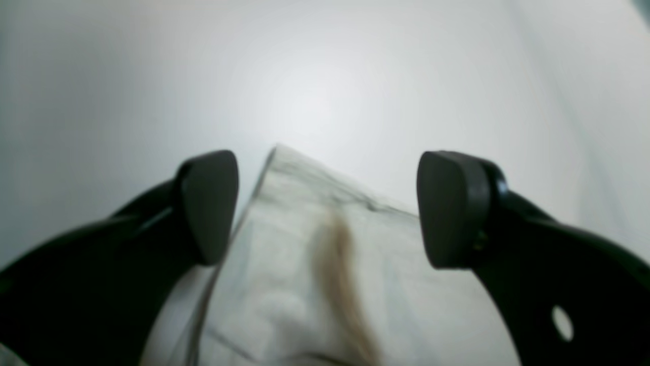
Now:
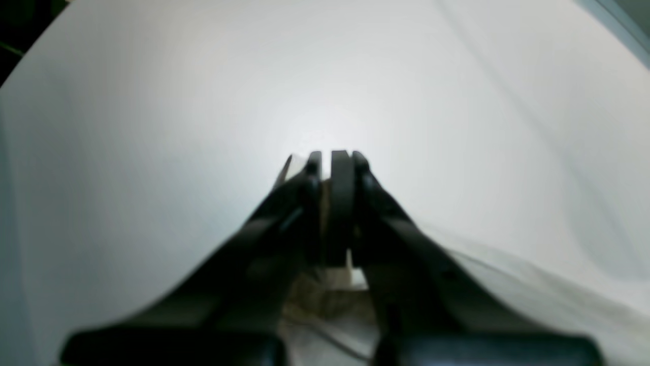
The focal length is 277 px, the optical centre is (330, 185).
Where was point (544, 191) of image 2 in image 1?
[560, 190]
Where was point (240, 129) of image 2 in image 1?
[207, 100]
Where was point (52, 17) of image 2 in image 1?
out of view
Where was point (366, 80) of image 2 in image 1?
[376, 36]
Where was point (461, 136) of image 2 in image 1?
[481, 120]
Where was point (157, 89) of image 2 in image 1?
[88, 37]
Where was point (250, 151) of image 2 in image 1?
[219, 132]
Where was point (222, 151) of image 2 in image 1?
[182, 131]
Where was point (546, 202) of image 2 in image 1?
[560, 203]
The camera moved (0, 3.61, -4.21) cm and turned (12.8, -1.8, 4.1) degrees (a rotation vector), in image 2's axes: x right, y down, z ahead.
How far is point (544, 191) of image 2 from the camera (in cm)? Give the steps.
Match in image 1: (560, 190)
Lens distortion: small
With the camera's turn undone = (560, 190) rotated by (-12.8, 1.8, -4.1) degrees = (583, 236)
Disparity in y = 236 − 191 = 45 px
Pixels from centre = 236 − 185 = 51 px
Depth = (focal length × move down − pixels from centre × move ahead) / disparity = (277 × 3.61 − 51 × (-4.21)) / 45 = (999.97 − (-214.71)) / 45 = 1214.68 / 45 = 27.0 cm
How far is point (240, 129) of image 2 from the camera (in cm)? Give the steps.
Match in image 1: (207, 100)
Lens distortion: small
With the camera's turn undone = (207, 100) rotated by (-12.8, 1.8, -4.1) degrees = (218, 173)
Disparity in y = 173 − 129 = 44 px
Pixels from centre = 173 − 185 = -12 px
Depth = (focal length × move down − pixels from centre × move ahead) / disparity = (277 × 3.61 − (-12) × (-4.21)) / 44 = (999.97 − 50.52) / 44 = 949.45 / 44 = 21.6 cm
